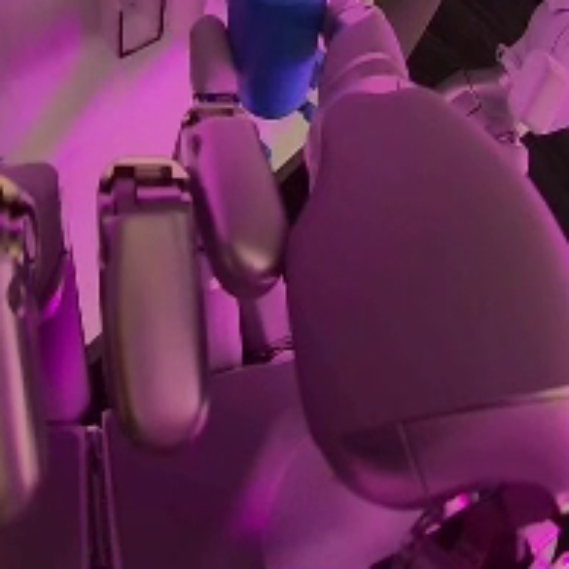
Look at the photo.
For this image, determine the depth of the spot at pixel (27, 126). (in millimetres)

120 millimeters

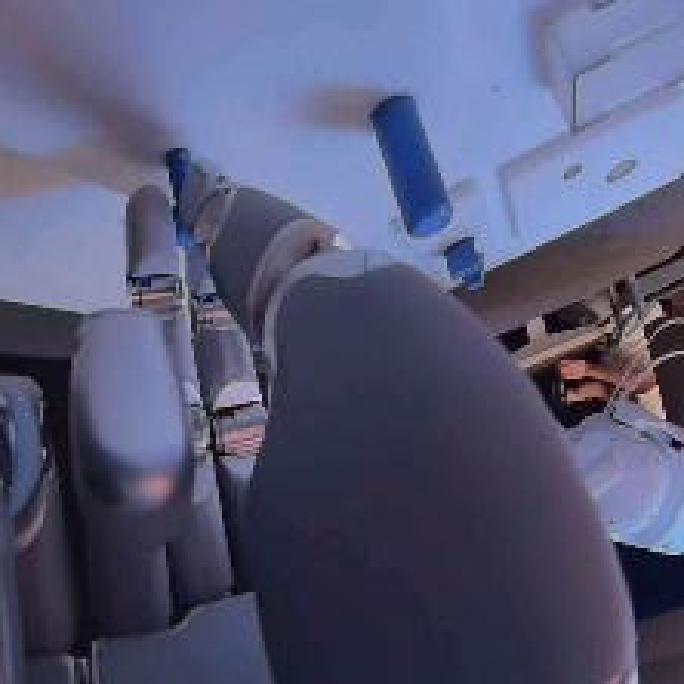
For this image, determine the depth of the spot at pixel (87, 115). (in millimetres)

105 millimeters

